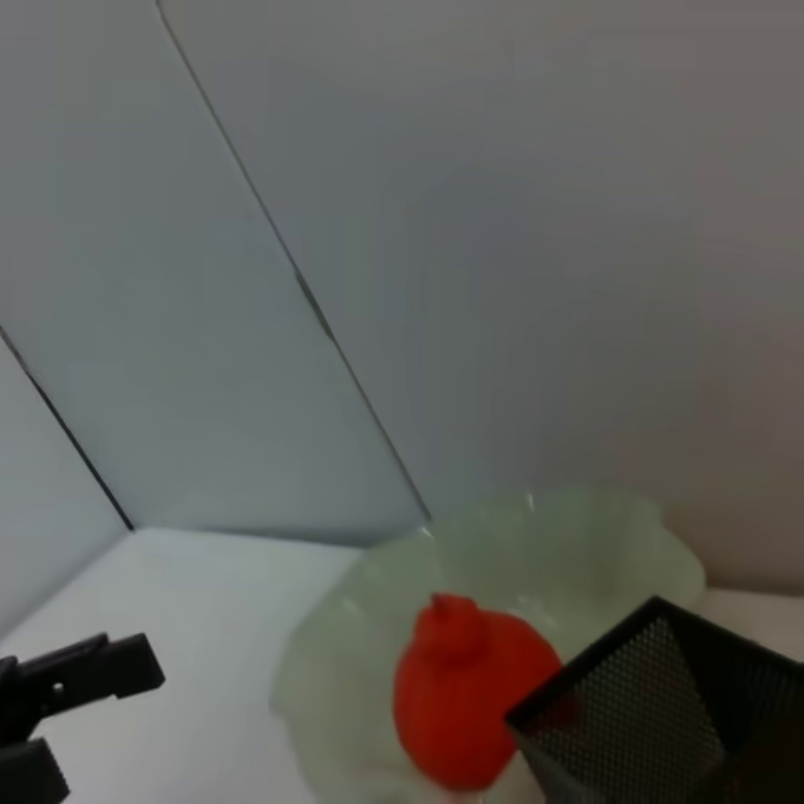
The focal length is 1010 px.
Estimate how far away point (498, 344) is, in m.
0.536
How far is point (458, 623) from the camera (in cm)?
46.5
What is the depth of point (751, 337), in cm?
43.2
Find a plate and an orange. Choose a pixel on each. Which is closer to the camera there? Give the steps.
Plate: pixel (570, 535), depth ≈ 54.8 cm
Orange: pixel (464, 697), depth ≈ 45.4 cm
Depths: 45.4 < 54.8
Closer: orange
